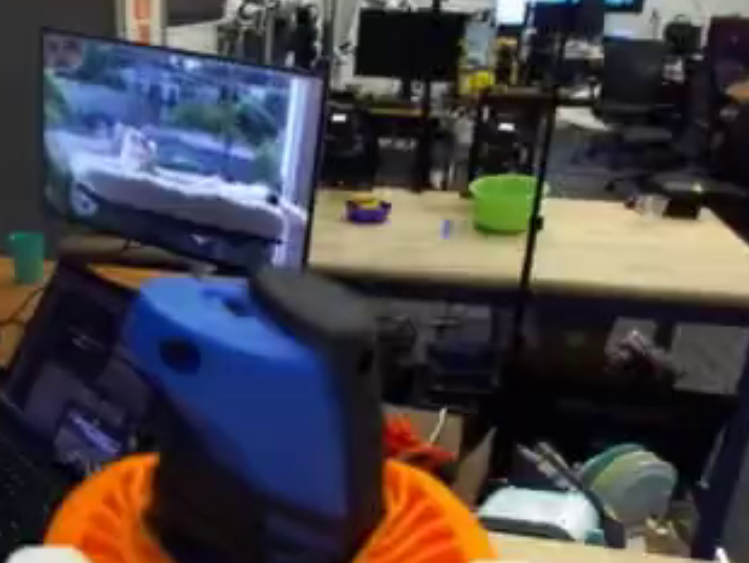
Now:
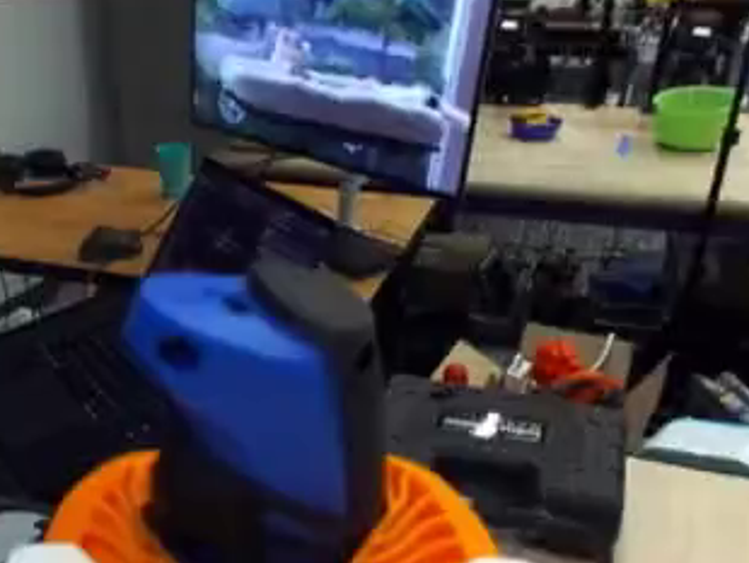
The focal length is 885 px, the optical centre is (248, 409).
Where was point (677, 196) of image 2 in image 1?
[495, 275]
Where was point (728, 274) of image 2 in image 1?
[545, 339]
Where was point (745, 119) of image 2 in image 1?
[547, 205]
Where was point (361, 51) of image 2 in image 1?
[205, 152]
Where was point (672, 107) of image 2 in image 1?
[486, 193]
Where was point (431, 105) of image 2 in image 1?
[271, 202]
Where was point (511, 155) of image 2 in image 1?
[347, 238]
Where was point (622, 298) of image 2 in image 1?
[455, 365]
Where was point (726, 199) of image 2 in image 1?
[536, 278]
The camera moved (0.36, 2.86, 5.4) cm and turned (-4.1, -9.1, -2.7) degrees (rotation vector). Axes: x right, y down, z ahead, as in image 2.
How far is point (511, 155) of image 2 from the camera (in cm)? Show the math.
Match in image 1: (347, 238)
Lens distortion: small
Corrected for the turn = (347, 238) rotated by (4.1, 9.1, 2.7) degrees = (506, 173)
Parallax in y = 173 - 155 = 18 px
Pixels from centre = 173 - 409 = -236 px
Depth = (focal length * move down - pixels from centre * move ahead) / parallax = (885 * 2.86 - (-236) * 5.4) / 18 = (2531.1 - (-1274.4)) / 18 = 3805.5 / 18 = 211.4 cm
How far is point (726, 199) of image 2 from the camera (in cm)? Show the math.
Match in image 1: (536, 278)
Lens distortion: small
Corrected for the turn = (536, 278) rotated by (4.1, 9.1, 2.7) degrees = (715, 219)
Parallax in y = 219 - 199 = 20 px
Pixels from centre = 219 - 409 = -190 px
Depth = (focal length * move down - pixels from centre * move ahead) / parallax = (885 * 2.86 - (-190) * 5.4) / 20 = (2531.1 - (-1026)) / 20 = 3557.1 / 20 = 177.9 cm
